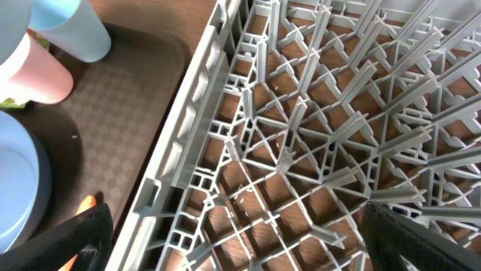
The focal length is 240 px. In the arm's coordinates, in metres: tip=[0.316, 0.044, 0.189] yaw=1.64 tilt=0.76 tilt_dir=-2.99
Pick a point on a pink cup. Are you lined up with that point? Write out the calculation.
Pink cup: pixel (35, 78)
Where the gripper would land if lowered straight down: (251, 219)
Gap right in the image ≈ -0.250 m
Gap up in the image ≈ 0.155 m
Image right, in the arm's axes = (cos(yaw), sin(yaw)) = (cos(1.64), sin(1.64)) = (-0.069, 0.998)
Image up, in the arm's axes = (-sin(yaw), cos(yaw)) = (-0.998, -0.069)
Move = gap right * image right + gap up * image up = -0.250 * (-0.069, 0.998) + 0.155 * (-0.998, -0.069) = (-0.137, -0.260) m
New position = tip + move = (0.316, 0.044) + (-0.137, -0.260) = (0.179, -0.216) m
Distance to move = sqrt((-0.137)^2 + (-0.260)^2) = 0.294 m
Lined up (within 0.02 m)? 0.294 >= 0.02, so no
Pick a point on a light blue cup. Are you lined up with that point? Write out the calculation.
Light blue cup: pixel (65, 22)
Where the gripper would land if lowered straight down: (251, 219)
Gap right in the image ≈ -0.208 m
Gap up in the image ≈ 0.212 m
Image right, in the arm's axes = (cos(yaw), sin(yaw)) = (cos(1.64), sin(1.64)) = (-0.069, 0.998)
Image up, in the arm's axes = (-sin(yaw), cos(yaw)) = (-0.998, -0.069)
Move = gap right * image right + gap up * image up = -0.208 * (-0.069, 0.998) + 0.212 * (-0.998, -0.069) = (-0.197, -0.222) m
New position = tip + move = (0.316, 0.044) + (-0.197, -0.222) = (0.119, -0.178) m
Distance to move = sqrt((-0.197)^2 + (-0.222)^2) = 0.297 m
Lined up (within 0.02 m)? 0.297 >= 0.02, so no
